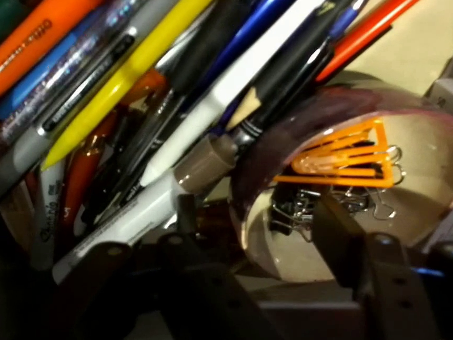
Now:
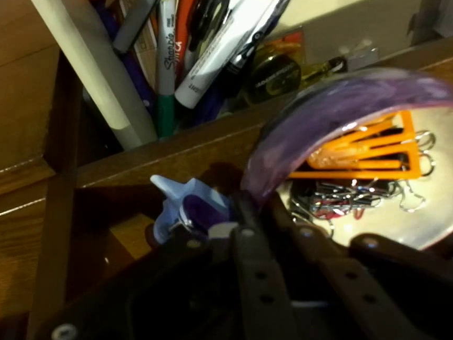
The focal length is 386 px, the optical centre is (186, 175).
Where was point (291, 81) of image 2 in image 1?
hidden
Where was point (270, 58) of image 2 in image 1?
hidden
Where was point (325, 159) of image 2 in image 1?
moved
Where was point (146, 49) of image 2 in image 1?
[16, 210]
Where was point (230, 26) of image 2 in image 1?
[138, 211]
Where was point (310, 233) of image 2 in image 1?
on the gripper
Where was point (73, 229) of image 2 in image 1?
out of view
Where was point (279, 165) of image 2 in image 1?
moved
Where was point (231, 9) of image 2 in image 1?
[142, 186]
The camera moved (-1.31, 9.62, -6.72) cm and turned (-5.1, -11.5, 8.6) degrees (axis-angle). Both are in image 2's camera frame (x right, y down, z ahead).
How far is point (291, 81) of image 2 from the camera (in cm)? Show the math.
In image 1: hidden, so can't triangulate
Estimated depth ≈ 28.9 cm
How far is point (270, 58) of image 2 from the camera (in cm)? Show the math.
In image 1: hidden, so can't triangulate
Estimated depth ≈ 27.7 cm
